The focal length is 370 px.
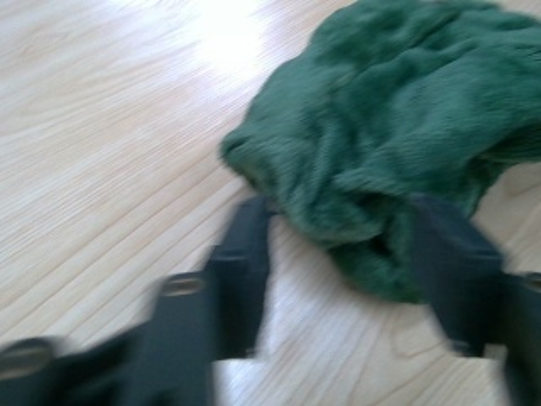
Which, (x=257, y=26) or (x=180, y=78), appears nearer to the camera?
(x=180, y=78)

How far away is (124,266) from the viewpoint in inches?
6.68

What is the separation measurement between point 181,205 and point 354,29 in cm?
11.4

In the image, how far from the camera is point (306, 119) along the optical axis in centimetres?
13.7

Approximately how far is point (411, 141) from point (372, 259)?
4.7cm

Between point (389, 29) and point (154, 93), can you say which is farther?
point (154, 93)

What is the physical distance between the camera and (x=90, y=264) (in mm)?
171

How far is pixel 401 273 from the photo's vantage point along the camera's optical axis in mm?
128

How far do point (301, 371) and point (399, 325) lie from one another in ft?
0.140

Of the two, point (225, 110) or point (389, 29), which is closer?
point (389, 29)

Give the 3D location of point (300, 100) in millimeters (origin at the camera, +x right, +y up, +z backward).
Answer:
(12, 40, -142)

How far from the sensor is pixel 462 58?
13.9cm

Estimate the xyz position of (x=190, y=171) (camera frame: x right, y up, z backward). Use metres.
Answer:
(-0.041, 0.016, -0.194)

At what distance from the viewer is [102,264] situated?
6.72 inches

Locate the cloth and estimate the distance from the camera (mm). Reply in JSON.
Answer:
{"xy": [420, 137], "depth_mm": 122}

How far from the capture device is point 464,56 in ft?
0.456

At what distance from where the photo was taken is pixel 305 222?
5.03 inches

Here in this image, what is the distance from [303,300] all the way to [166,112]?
13.4cm
